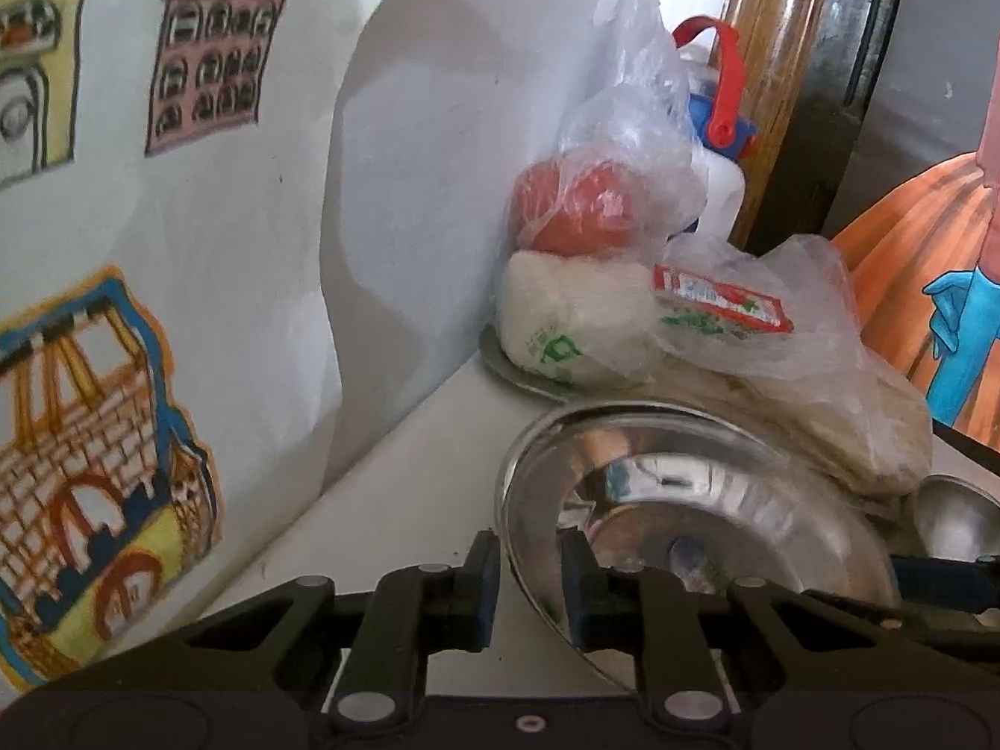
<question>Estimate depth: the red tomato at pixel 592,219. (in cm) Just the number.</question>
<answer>29.2</answer>
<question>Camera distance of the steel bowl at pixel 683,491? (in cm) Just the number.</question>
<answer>23.2</answer>
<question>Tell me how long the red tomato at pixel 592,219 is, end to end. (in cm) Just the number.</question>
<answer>6.9</answer>
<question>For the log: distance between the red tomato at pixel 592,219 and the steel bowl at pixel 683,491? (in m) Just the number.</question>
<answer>0.155</answer>
